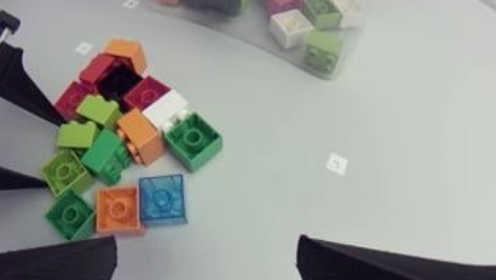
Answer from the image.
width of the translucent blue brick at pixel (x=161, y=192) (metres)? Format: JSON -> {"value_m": 0.032}
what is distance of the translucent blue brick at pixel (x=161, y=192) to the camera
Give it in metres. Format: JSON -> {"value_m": 0.226}
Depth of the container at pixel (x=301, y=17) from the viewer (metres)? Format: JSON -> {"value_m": 0.238}
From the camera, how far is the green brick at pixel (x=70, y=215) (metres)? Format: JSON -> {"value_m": 0.228}
